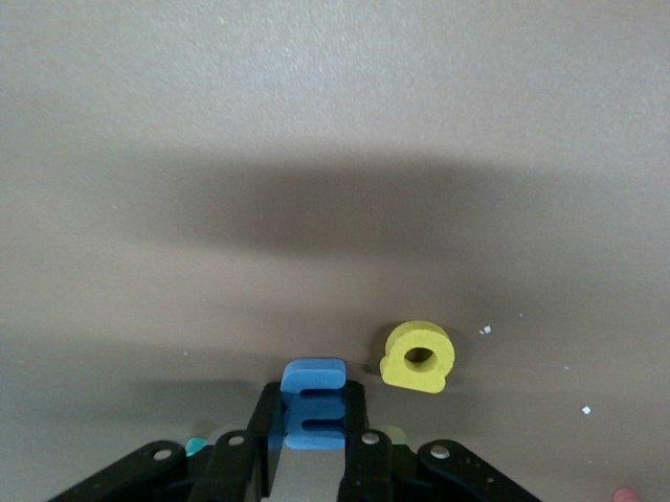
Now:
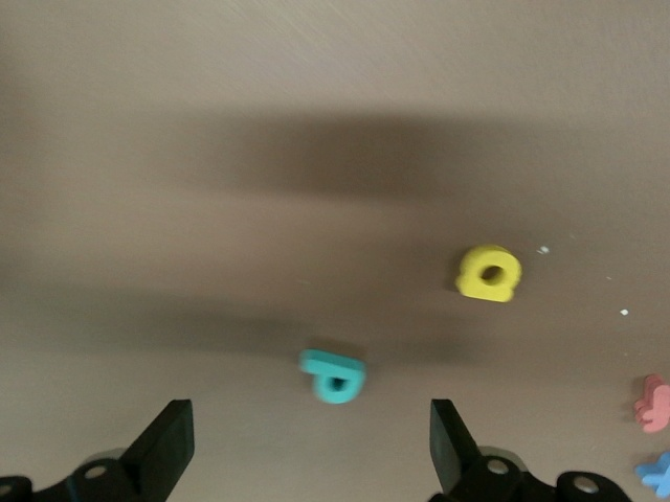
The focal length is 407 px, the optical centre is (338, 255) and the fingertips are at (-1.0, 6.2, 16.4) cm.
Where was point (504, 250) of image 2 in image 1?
[438, 329]
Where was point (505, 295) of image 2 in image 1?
[435, 385]
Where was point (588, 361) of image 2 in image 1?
[543, 467]
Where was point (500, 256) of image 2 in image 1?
[431, 337]
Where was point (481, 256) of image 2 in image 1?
[407, 336]
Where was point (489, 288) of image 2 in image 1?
[417, 375]
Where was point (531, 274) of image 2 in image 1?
[467, 359]
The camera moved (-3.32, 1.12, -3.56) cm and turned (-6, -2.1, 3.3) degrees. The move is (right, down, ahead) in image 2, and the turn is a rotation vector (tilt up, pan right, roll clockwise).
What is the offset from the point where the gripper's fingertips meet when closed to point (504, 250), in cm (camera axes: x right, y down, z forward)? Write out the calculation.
Match in image 1: (438, 329)
Lens distortion: small
With the camera's turn undone = (438, 329) rotated by (6, 2.1, -3.3) degrees = (455, 280)
Disparity in x = 455 - 504 = -49 px
Pixels from centre = 455 - 338 = 117 px
Depth = (focal length * move right - pixels from centre * move ahead) / disparity = (407 * (-3.32) - 117 * (-3.56)) / (-49) = (-1351.24 - (-416.52)) / (-49) = -934.72 / (-49) = 19.1 cm
Right of the camera = (x - centre x) * depth / focal length = (504 - 338) * 19.1 / 407 = 7.8 cm
Down from the camera = (y - centre y) * depth / focal length = (250 - 255) * 19.1 / 407 = -0.2 cm
Offset = (right, down, depth) - fingertips = (7.8, -0.2, 19.1) - (-1.0, 6.2, 16.4) = (8.8, -6.4, 2.7) cm
Between the fingers? no
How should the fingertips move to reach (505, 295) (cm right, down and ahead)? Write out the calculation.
Match in image 1: (435, 385)
Lens distortion: small
With the camera's turn undone = (435, 385) rotated by (6, 2.1, -3.3) degrees = (454, 334)
Disparity in x = 454 - 505 = -51 px
Pixels from centre = 454 - 338 = 116 px
Depth = (focal length * move right - pixels from centre * move ahead) / disparity = (407 * (-3.32) - 116 * (-3.56)) / (-51) = (-1351.24 - (-412.96)) / (-51) = -938.28 / (-51) = 18.4 cm
Right of the camera = (x - centre x) * depth / focal length = (505 - 338) * 18.4 / 407 = 7.5 cm
Down from the camera = (y - centre y) * depth / focal length = (295 - 255) * 18.4 / 407 = 1.8 cm
Offset = (right, down, depth) - fingertips = (7.5, 1.8, 18.4) - (-1.0, 6.2, 16.4) = (8.5, -4.4, 2.0) cm
Between the fingers? no
